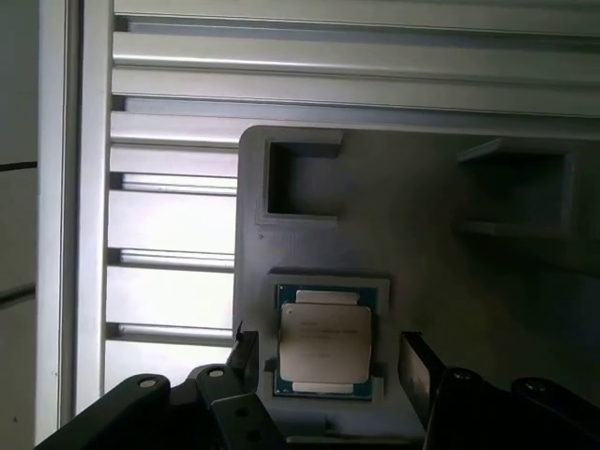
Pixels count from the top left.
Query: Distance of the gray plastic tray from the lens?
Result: 18.3 centimetres
